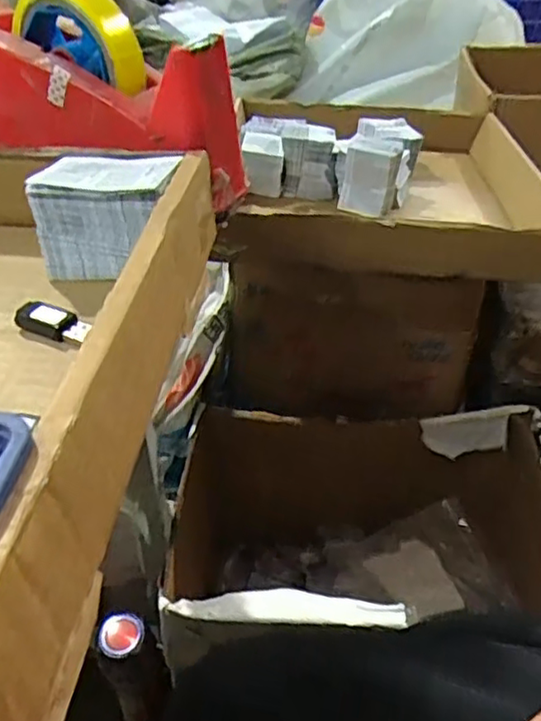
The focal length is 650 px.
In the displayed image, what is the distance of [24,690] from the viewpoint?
0.180 metres

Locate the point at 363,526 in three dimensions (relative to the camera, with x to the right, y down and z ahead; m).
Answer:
(0.136, 0.242, 0.958)

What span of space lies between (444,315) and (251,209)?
255 millimetres

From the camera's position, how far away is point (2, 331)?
36.2 cm

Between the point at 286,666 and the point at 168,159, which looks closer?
the point at 168,159

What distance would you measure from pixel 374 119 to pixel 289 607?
2.027 feet

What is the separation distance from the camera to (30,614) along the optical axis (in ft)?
0.599

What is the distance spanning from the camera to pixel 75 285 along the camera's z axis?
0.361 m

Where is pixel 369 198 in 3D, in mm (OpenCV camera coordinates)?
(114, -186, 741)

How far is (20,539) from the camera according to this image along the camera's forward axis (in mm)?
180

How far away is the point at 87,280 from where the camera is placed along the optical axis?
364 millimetres

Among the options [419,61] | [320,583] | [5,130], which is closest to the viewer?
[5,130]

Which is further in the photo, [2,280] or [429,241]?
[429,241]

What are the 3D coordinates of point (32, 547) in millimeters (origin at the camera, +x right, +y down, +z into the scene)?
(-67, 53, 185)

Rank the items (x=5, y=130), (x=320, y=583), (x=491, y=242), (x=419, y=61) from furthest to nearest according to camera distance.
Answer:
(x=419, y=61), (x=320, y=583), (x=491, y=242), (x=5, y=130)

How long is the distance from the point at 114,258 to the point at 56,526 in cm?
19.1

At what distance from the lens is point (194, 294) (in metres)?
0.351

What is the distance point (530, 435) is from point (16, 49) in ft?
2.326

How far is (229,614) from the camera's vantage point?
2.005ft

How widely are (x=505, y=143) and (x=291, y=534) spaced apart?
24.63 inches

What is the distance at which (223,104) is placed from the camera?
1.270 ft

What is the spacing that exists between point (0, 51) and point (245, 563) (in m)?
0.771

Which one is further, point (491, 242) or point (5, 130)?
point (491, 242)
